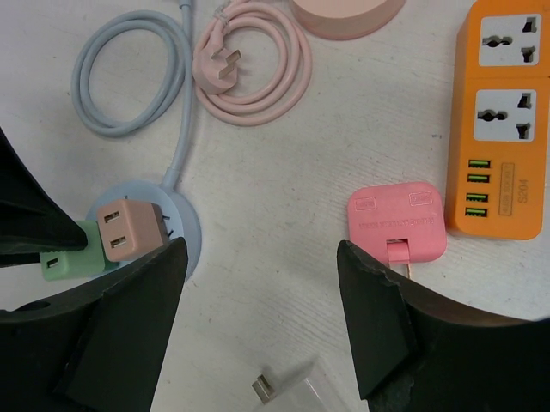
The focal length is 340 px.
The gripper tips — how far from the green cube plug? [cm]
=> 16.3
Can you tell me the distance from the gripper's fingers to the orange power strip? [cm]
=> 18.6
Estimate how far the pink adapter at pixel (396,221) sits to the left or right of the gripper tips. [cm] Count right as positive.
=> 9.1
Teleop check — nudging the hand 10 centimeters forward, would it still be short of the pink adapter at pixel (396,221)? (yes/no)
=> No
